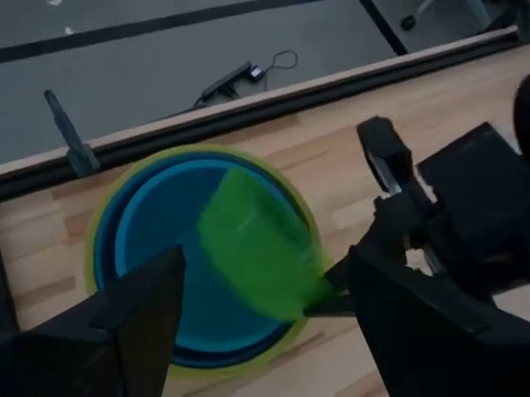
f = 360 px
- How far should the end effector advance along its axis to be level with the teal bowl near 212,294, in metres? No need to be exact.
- It's 0.14 metres.
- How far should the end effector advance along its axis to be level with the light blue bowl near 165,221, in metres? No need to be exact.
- It's 0.17 metres.
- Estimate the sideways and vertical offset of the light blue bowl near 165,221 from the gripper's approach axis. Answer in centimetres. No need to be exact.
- Aligning the claw with the light blue bowl near 165,221 in the gripper frame takes 7 centimetres left and 6 centimetres down.
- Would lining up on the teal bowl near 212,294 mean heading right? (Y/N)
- N
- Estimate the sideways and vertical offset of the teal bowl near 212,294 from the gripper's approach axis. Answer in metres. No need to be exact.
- The alignment correction needed for the teal bowl near 212,294 in gripper coordinates is 0.03 metres left and 0.11 metres down.
